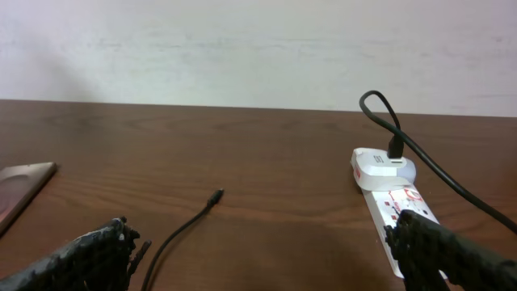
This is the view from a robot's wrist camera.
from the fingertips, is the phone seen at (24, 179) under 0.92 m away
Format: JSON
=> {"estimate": true}
